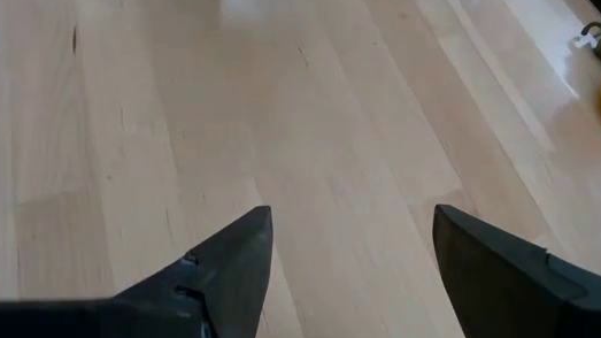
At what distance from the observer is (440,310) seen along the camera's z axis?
8.77 inches

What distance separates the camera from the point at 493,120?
28.8cm

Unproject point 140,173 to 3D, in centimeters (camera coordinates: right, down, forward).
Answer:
(-10.2, 0.2, 24.3)

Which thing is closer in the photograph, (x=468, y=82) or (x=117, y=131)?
(x=117, y=131)

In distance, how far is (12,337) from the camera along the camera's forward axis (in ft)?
0.122

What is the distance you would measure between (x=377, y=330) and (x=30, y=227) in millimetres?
210

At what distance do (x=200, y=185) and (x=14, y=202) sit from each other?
108 millimetres

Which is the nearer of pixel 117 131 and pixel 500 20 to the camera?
pixel 117 131

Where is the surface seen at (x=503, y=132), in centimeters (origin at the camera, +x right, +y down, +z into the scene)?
(15.8, -2.8, 28.4)

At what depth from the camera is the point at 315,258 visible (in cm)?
23.0

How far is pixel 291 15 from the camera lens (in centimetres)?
31.4

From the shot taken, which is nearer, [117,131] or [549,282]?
[549,282]

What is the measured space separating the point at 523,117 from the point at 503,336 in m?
0.270

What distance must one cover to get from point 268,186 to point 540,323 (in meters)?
0.196

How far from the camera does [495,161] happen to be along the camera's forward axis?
0.272 meters

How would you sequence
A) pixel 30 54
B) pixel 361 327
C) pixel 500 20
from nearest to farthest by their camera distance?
pixel 361 327
pixel 30 54
pixel 500 20

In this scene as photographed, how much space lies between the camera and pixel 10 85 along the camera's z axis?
0.261m

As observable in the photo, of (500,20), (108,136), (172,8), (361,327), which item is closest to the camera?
(361,327)

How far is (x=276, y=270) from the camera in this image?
225 mm

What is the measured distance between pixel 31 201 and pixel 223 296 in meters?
0.217

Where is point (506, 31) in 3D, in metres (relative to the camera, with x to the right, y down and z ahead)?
(0.189, -0.126, 0.333)

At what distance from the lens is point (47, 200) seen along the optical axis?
23.0 centimetres

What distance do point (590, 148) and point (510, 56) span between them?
0.328 ft
